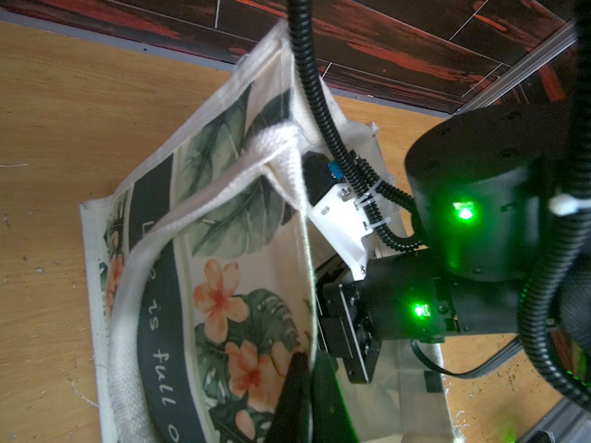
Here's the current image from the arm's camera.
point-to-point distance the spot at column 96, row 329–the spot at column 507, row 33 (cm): 87.5
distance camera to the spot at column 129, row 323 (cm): 18.1
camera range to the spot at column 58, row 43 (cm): 35.2
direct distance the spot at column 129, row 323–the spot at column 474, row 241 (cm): 22.0
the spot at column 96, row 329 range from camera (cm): 26.4
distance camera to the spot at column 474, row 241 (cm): 11.0
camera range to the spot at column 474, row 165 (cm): 10.0
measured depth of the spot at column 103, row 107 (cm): 34.7
